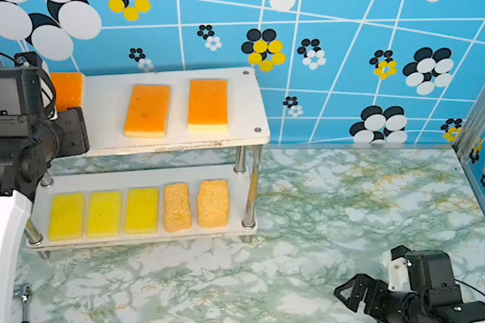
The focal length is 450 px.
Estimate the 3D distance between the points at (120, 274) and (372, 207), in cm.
61.8
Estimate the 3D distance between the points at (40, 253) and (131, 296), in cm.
23.2
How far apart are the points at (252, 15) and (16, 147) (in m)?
0.678
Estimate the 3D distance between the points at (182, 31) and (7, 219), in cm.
69.6
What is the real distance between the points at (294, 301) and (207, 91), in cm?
47.1
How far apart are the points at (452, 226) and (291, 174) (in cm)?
39.6
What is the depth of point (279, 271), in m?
0.991
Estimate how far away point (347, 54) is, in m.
1.061
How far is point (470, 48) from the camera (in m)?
1.039
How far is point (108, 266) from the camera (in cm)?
100.3
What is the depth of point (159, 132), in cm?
75.2
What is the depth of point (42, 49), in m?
1.044
